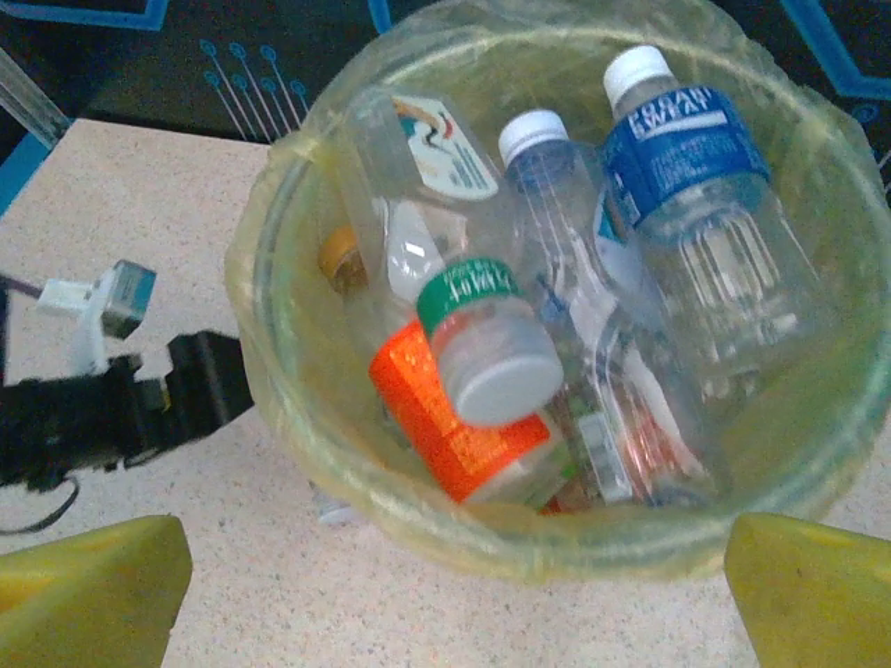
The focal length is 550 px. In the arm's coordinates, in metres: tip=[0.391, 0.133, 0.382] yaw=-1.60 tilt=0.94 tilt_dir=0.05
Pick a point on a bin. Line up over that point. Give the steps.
Bin: pixel (506, 56)
Where the gripper would land: (486, 579)
Offset right in the picture ≈ 0.020 m
Offset up in the picture ≈ 0.254 m
Picture right, in the arm's axes = (cos(yaw), sin(yaw)) = (cos(-1.60), sin(-1.60)) = (-0.029, -1.000)
Picture up, in the arm's axes = (-sin(yaw), cos(yaw)) = (1.000, -0.029)
Move = offset right × picture right + offset up × picture up = 0.020 × (-0.029, -1.000) + 0.254 × (1.000, -0.029) = (0.253, -0.027) m
Target = tip + move = (0.391, 0.133) + (0.253, -0.027) = (0.644, 0.106) m
Distance to move = √(0.253² + (-0.027)²) = 0.254 m
Already lined up (within 0.02 m)? 0.254 ≥ 0.02, so no
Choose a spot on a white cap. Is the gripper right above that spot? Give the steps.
White cap: pixel (536, 125)
Where the gripper would land: (486, 579)
Offset right in the picture ≈ 0.031 m
Offset up in the picture ≈ 0.187 m
Picture right, in the arm's axes = (cos(yaw), sin(yaw)) = (cos(-1.60), sin(-1.60)) = (-0.029, -1.000)
Picture up, in the arm's axes = (-sin(yaw), cos(yaw)) = (1.000, -0.029)
Move = offset right × picture right + offset up × picture up = 0.031 × (-0.029, -1.000) + 0.187 × (1.000, -0.029) = (0.186, -0.036) m
Target = tip + move = (0.391, 0.133) + (0.186, -0.036) = (0.577, 0.097) m
Distance to move = √(0.186² + (-0.036)²) = 0.189 m
Lined up (within 0.02 m)? 0.189 ≥ 0.02, so no
